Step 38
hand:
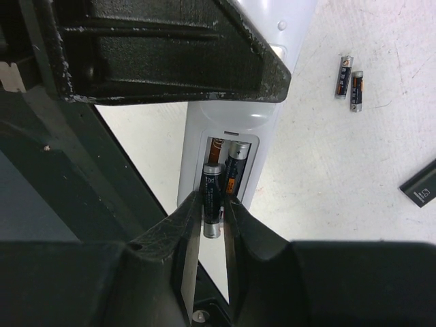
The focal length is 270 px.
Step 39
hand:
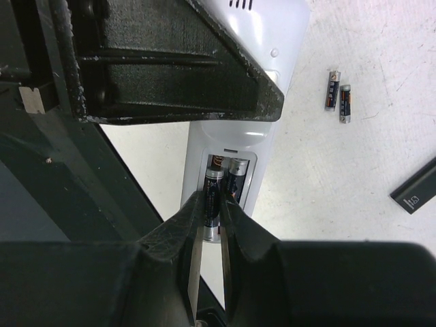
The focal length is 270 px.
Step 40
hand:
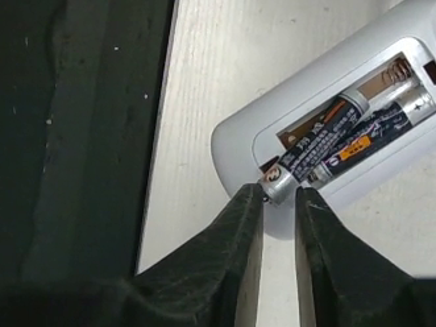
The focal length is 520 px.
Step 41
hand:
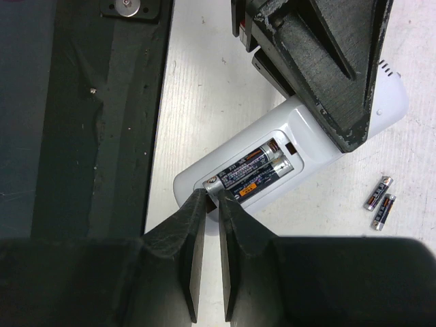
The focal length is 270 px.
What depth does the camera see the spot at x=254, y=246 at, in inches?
2.9 inches
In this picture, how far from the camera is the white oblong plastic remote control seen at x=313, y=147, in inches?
5.7 inches
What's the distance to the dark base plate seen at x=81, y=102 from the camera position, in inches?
12.5 inches
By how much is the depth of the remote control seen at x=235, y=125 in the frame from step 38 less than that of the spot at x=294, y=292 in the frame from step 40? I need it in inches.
7.9 inches
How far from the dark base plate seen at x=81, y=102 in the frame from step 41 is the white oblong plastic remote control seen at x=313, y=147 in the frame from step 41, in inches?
11.0 inches
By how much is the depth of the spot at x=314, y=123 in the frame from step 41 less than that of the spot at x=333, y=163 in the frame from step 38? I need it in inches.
7.1 inches
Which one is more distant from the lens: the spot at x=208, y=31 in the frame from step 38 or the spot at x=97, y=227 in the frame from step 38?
The spot at x=97, y=227 in the frame from step 38
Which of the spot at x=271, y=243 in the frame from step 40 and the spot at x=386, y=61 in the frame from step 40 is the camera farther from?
The spot at x=271, y=243 in the frame from step 40
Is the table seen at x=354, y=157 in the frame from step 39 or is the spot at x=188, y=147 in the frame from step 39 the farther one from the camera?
The table seen at x=354, y=157 in the frame from step 39
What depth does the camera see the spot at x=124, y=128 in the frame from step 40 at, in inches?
13.0 inches
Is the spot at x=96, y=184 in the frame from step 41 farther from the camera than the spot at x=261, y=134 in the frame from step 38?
Yes
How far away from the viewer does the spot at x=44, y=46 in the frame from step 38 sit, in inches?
3.1 inches
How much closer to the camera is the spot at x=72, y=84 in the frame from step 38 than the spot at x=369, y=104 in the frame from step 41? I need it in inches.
1.7 inches
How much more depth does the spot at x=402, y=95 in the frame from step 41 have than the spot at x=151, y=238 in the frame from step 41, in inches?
2.3 inches
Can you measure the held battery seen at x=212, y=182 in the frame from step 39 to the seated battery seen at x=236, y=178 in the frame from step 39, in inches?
0.5 inches
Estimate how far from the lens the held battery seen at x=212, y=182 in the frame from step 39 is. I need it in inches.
5.5 inches
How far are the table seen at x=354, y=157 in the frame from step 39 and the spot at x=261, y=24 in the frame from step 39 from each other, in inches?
10.9 inches
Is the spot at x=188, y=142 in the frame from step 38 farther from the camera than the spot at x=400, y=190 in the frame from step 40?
No
